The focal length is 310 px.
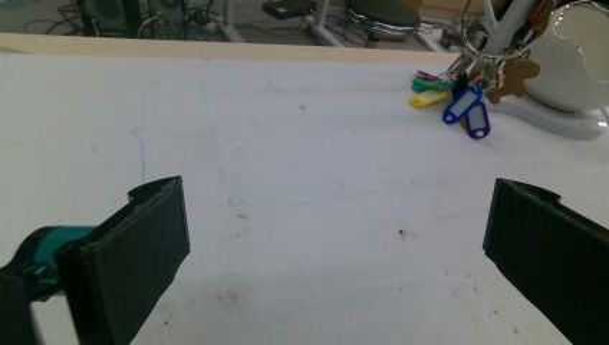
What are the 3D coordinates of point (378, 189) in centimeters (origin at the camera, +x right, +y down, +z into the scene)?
(6.0, 1.3, 25.5)

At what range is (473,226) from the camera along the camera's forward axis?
0.247 m

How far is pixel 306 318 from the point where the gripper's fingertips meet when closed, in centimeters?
9.6

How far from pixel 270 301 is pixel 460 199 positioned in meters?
0.184

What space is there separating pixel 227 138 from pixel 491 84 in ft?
0.955

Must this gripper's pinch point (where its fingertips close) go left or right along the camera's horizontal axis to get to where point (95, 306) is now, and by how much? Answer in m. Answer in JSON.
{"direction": "left", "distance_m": 0.046}

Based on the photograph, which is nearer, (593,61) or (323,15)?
(593,61)

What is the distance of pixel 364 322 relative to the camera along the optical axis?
17.9 cm

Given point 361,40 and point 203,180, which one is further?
point 361,40

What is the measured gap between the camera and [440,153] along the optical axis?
1.004 ft

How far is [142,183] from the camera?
21.4 cm

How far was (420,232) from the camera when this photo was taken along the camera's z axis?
9.15 inches

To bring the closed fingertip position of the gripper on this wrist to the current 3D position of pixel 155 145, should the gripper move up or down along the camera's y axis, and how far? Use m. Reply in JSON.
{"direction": "up", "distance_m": 0.028}

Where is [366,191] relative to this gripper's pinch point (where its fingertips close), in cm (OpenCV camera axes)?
(4.0, 0.8, 13.7)

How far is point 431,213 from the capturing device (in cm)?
24.8

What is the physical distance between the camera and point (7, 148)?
0.693ft

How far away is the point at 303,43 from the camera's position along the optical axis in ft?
6.211

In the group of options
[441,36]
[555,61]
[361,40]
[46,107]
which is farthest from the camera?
[441,36]

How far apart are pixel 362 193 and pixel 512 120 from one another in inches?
10.41

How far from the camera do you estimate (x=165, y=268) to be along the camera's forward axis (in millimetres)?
77

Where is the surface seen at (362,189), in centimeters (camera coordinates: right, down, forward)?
(4.7, 1.3, 25.1)

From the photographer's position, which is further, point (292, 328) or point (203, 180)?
point (203, 180)

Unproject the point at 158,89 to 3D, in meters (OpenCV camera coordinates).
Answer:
(-0.135, -0.077, 0.288)

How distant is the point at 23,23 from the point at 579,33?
2.065m

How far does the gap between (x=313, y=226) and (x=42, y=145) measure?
20.0 centimetres

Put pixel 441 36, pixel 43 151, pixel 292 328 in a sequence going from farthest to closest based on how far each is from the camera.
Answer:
pixel 441 36, pixel 43 151, pixel 292 328

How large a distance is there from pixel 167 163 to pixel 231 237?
8.0 centimetres
